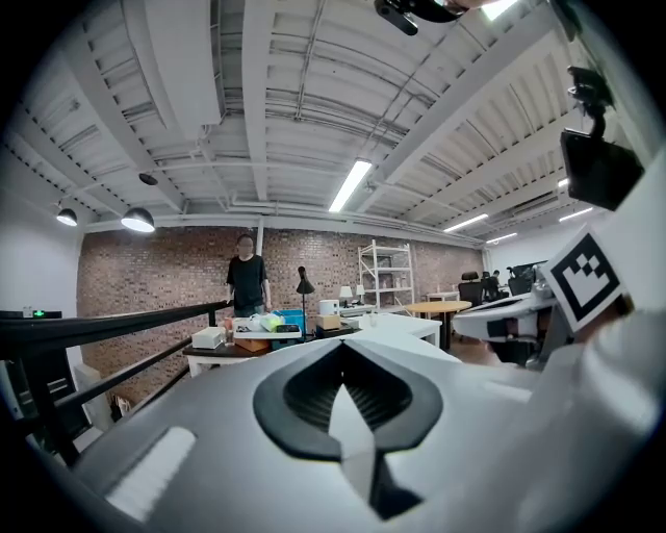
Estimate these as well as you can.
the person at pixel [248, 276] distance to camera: 1.72 m.
